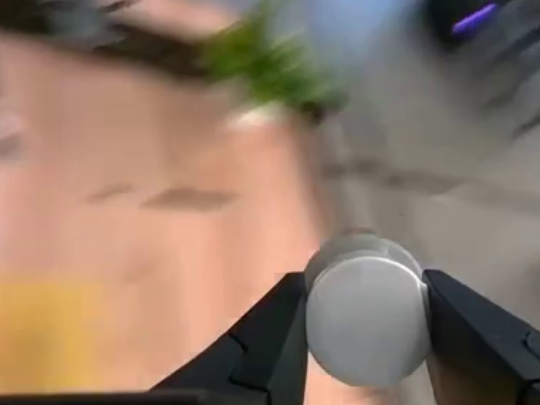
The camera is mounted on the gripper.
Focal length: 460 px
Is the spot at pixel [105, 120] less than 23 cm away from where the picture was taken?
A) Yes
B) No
B

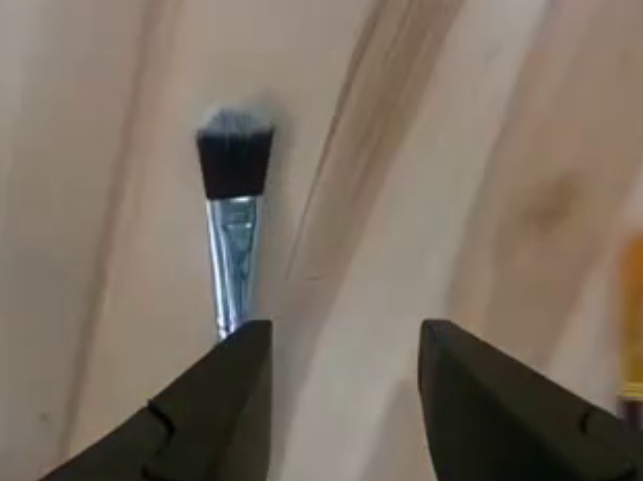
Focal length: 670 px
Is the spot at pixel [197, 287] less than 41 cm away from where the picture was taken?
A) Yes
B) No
A

